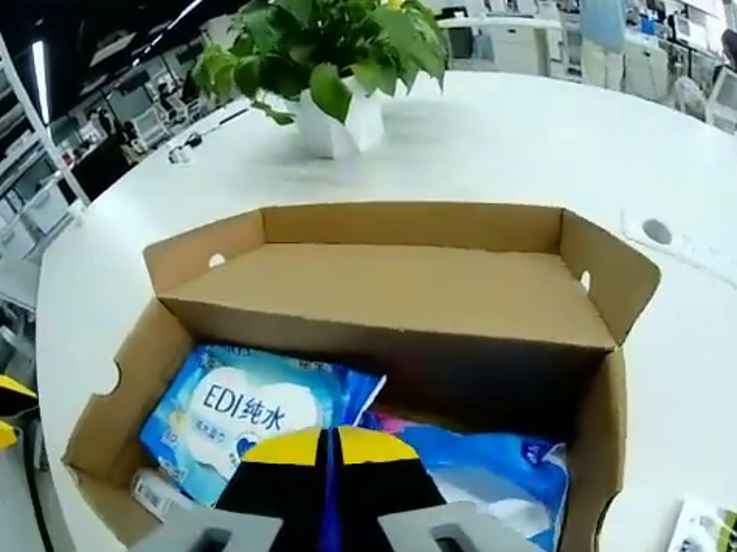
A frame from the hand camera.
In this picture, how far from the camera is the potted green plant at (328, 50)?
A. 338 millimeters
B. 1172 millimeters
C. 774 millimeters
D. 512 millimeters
A.
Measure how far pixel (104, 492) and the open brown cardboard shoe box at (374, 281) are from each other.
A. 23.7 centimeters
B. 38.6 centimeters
A.
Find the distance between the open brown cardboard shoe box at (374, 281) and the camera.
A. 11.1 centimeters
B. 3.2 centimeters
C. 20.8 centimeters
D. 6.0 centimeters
C.
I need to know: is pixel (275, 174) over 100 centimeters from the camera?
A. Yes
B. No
B.
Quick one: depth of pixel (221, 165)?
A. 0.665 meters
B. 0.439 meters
A.
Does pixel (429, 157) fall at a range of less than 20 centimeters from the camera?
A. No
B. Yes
A.
